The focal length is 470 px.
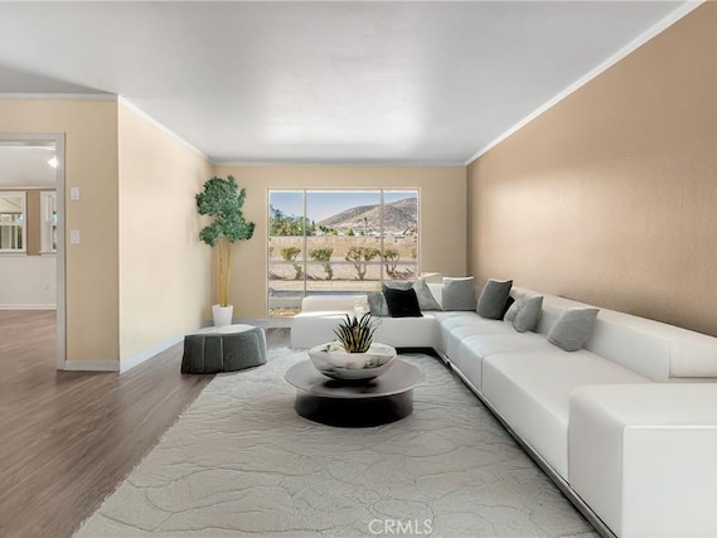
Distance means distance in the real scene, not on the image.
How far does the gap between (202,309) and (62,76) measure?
160 inches

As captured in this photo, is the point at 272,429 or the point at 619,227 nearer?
the point at 272,429

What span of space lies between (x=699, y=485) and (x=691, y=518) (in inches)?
5.0

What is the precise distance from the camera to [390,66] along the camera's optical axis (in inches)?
151

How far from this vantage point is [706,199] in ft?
9.45

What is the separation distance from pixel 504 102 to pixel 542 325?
7.61 feet

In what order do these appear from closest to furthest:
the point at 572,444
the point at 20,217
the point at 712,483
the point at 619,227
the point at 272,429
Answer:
the point at 712,483
the point at 572,444
the point at 272,429
the point at 619,227
the point at 20,217

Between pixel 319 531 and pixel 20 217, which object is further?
pixel 20 217

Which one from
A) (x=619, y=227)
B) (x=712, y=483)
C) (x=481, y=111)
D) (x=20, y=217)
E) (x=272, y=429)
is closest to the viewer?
(x=712, y=483)

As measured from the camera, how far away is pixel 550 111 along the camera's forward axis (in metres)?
4.98

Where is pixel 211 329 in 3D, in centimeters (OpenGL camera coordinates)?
(-161, -66, -506)

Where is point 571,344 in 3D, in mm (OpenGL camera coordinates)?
(1571, -559, -3518)

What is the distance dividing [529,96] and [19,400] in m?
5.38

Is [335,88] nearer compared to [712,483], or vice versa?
[712,483]

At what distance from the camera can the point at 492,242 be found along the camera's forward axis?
6.98 meters

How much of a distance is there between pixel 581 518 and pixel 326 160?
659 centimetres

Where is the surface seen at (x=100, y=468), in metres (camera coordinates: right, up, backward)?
(-1.47, -1.13, -2.61)

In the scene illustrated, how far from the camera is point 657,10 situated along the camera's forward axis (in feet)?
9.96

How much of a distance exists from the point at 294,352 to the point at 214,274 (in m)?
3.00

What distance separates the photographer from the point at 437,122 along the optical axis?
5.59 m

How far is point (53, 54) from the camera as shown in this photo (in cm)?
361

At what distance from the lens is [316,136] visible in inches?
245

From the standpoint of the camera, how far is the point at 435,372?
15.7 feet
